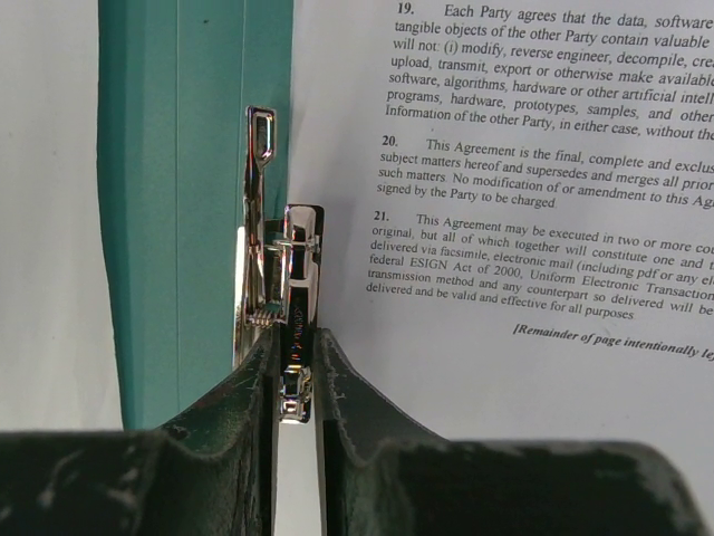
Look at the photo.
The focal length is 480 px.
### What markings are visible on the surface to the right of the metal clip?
It bears black printed text arranged in numbered paragraphs.

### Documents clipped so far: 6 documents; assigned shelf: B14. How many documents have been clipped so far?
6 documents

### Give the 3D distance separating the white printed paper sheet at x=565, y=168 and the small shiny metal clip at x=285, y=239. In centimetres, please. Write numbers in words.
Eight centimetres.

### Camera distance of the small shiny metal clip at x=285, y=239? In centimetres, please. Write numbers in words.
Fifteen centimetres.

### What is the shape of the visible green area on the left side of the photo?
The visible green area is a long, upright strip.

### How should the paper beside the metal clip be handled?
Gently, without creasing or tearing it.

